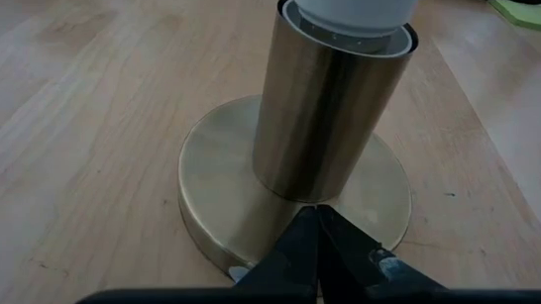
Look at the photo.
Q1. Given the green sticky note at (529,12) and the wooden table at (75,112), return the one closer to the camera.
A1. the wooden table

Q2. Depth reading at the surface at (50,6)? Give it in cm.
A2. ~24.6 centimeters

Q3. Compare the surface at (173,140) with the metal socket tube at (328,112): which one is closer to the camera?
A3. the metal socket tube at (328,112)

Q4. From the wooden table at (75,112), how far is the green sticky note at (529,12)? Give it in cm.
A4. ~59.6 centimeters

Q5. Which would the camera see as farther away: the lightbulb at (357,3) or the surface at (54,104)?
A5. the surface at (54,104)

